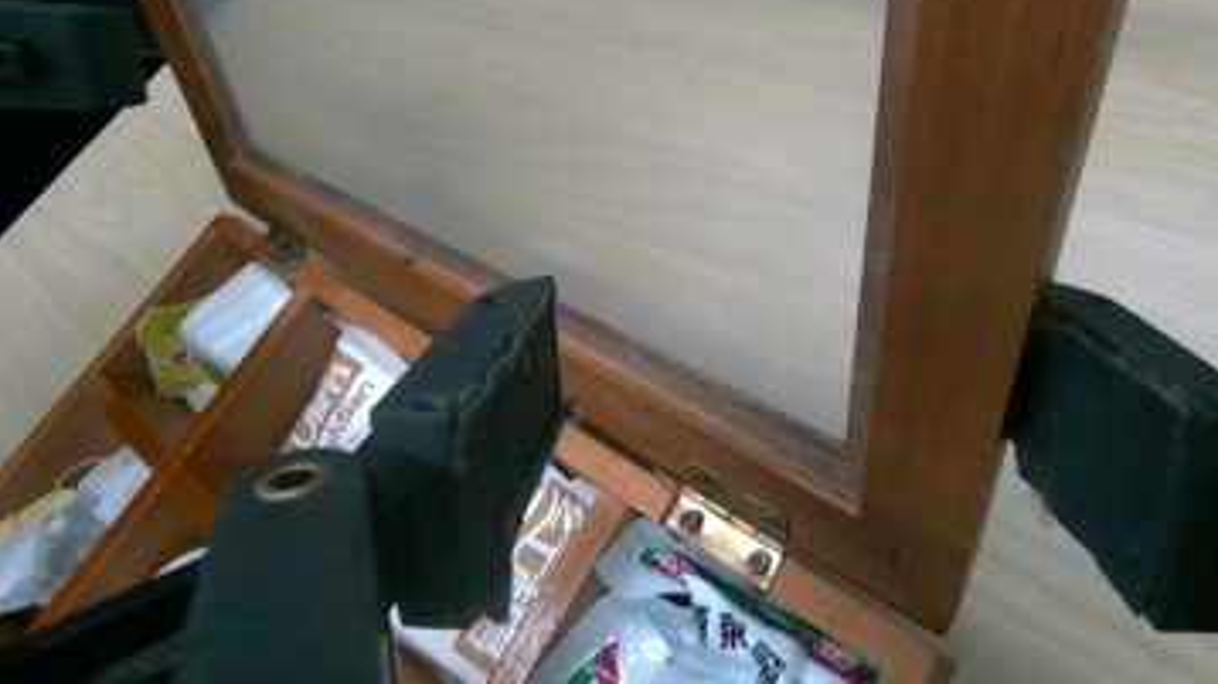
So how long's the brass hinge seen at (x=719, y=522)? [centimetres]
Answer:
2.4 centimetres
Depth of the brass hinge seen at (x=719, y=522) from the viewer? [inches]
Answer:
5.6 inches
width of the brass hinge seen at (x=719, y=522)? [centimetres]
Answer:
1.2 centimetres
